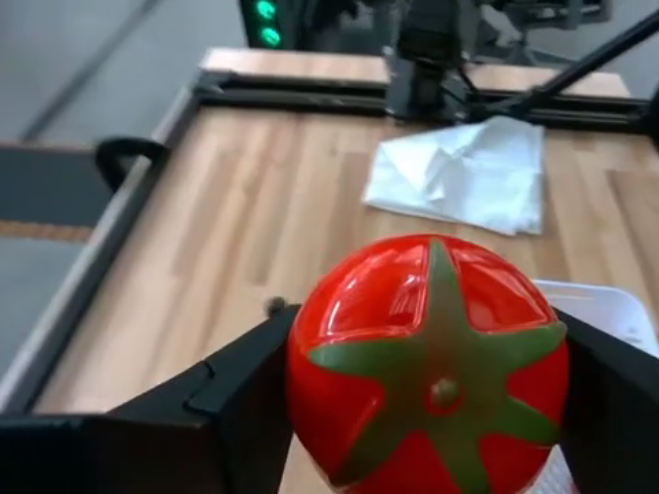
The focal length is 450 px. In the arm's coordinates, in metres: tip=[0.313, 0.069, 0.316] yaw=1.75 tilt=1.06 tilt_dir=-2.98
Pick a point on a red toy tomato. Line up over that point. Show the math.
Red toy tomato: pixel (427, 362)
Going straight down, the gripper lands at: (426, 328)
Error right in the picture ≈ -0.004 m
Error up in the picture ≈ -0.024 m
Picture right, in the arm's axes = (cos(yaw), sin(yaw)) = (cos(1.75), sin(1.75)) = (-0.178, 0.984)
Picture up, in the arm's axes = (-sin(yaw), cos(yaw)) = (-0.984, -0.178)
Move = error right × picture right + error up × picture up = -0.004 × (-0.178, 0.984) + (-0.024) × (-0.984, -0.178) = (0.024, 0.000) m
Goal = tip + move = (0.313, 0.069) + (0.024, 0.000) = (0.337, 0.069) m
Distance to move = √(0.024² + 0.000²) = 0.024 m
Lined up before moving (within 0.02 m)? 0.024 ≥ 0.02, so no
